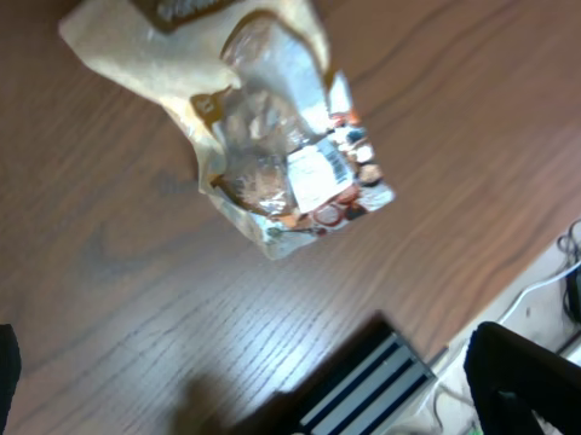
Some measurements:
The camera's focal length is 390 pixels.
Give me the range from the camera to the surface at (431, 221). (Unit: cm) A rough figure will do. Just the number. 33
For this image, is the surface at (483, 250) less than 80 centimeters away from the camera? Yep.
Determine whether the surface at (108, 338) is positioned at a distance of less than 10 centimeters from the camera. Nope.
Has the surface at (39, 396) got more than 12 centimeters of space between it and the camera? Yep.
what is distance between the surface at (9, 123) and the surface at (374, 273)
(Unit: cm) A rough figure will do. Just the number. 28
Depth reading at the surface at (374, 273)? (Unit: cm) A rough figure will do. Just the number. 32
